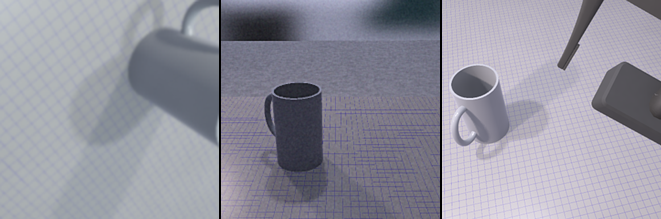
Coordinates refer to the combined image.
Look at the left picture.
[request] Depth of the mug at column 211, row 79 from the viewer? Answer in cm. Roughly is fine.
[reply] around 28 cm
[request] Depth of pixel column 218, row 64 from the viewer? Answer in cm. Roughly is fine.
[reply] around 28 cm
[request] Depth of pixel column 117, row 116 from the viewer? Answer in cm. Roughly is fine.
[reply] around 37 cm
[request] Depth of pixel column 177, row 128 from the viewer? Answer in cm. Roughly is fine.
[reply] around 42 cm
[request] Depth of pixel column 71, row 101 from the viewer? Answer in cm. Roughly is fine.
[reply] around 34 cm
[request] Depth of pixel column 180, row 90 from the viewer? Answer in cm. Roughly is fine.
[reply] around 30 cm
